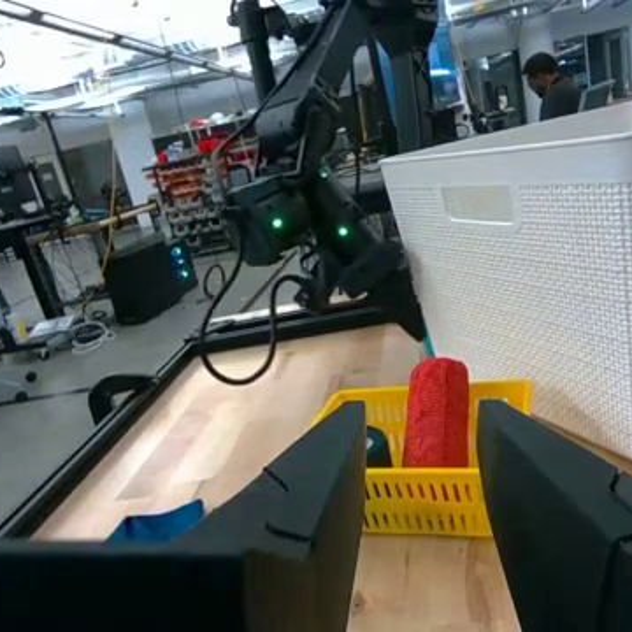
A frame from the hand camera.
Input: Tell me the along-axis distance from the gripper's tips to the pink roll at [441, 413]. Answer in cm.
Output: 23.1 centimetres
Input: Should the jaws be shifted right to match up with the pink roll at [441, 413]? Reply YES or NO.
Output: YES
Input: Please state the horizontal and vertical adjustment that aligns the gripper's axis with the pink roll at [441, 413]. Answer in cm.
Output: right: 3.4 centimetres; down: 12.6 centimetres
